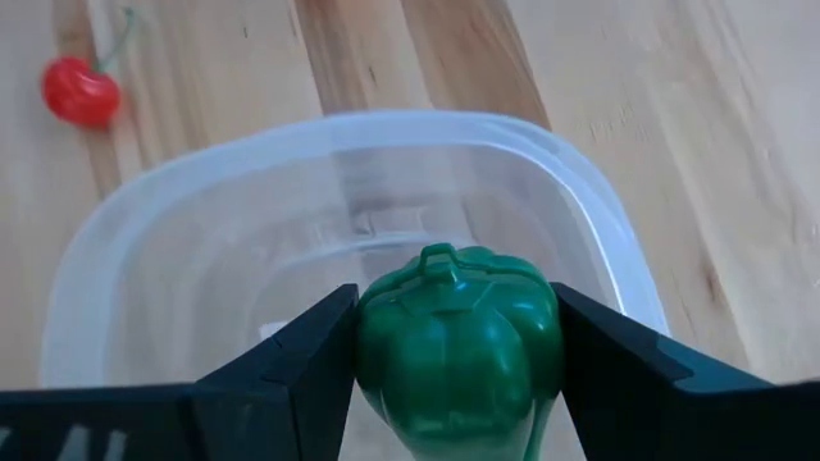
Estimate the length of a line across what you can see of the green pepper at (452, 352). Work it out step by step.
True size ≈ 4.3 cm
Opposite edges: (356, 352), (561, 352)
Apparent size = 561 - 356 = 205 px
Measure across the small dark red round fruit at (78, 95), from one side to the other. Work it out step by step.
True size ≈ 2.2 cm
Opposite edges: (68, 121), (90, 66)
Apparent size = √((90 - 68)² + (121 - 66)²) = 59 px
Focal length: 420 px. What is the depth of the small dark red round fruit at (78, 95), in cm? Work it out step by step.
Depth = focal length · true size / apparent size = 420 · 2.2 / 59 = 15.7 cm
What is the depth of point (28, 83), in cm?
16.8
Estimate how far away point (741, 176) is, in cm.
15.9
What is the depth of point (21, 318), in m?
0.157
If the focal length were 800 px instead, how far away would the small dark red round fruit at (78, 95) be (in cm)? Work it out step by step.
Depth = focal length · true size / apparent size = 800 · 2.2 / 59 = 29.8 cm
